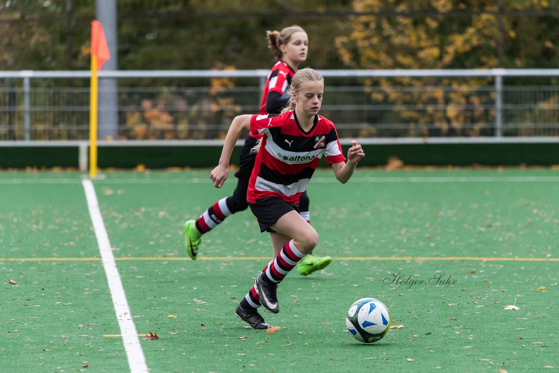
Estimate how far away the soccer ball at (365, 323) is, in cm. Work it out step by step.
Edge pixels: (367, 297), (367, 343)
Real size ≈ 24.1 cm
Size in pixels = 343 - 297 = 46 px
Focal length ≈ 1860 px
Distance from the camera = focal length × real size / size in pixels = 1860 × 24.1 / 46 = 974.5 cm
